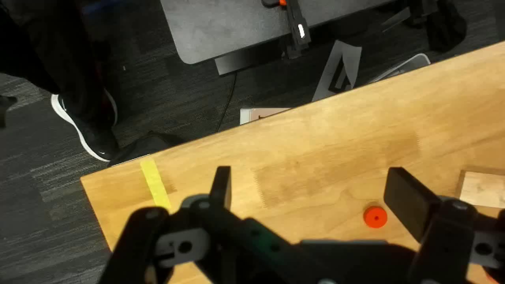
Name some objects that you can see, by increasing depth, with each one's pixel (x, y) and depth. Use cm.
1. wooden block: [477, 188], 46.9 cm
2. red round disc: [374, 217], 47.9 cm
3. yellow tape strip: [157, 188], 48.2 cm
4. black shoe: [98, 139], 113.3 cm

